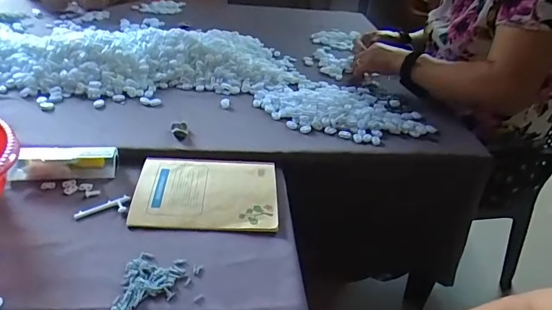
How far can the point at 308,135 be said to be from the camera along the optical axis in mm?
744

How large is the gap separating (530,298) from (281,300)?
25.8 cm

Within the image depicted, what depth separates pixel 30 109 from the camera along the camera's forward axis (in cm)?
73.1

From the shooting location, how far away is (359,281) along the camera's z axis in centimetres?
105.8

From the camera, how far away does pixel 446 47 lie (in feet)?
2.875

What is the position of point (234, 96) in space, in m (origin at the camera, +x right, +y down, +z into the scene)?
(-0.090, -0.125, 0.848)

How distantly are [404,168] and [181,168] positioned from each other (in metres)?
0.412

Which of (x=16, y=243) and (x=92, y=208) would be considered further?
(x=92, y=208)

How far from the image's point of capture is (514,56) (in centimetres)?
71.2

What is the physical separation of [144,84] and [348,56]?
0.555 m

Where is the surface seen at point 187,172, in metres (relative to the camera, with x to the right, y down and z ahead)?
(-0.142, 0.027, 0.628)

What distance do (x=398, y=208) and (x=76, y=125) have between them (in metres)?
0.674

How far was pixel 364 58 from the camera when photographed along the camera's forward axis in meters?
0.922

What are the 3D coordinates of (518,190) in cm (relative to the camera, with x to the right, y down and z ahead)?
(56.1, 8.2, 93.1)

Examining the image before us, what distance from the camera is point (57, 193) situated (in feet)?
1.923

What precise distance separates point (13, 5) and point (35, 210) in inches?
46.24

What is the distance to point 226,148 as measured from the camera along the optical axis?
2.305 ft

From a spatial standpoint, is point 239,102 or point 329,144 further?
point 239,102

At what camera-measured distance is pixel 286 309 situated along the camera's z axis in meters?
0.464

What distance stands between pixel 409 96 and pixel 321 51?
327 millimetres

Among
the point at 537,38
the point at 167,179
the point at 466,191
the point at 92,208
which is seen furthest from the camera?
the point at 466,191

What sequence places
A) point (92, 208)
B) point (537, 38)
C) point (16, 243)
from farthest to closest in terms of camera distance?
point (537, 38), point (92, 208), point (16, 243)

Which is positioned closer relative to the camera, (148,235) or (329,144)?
(148,235)
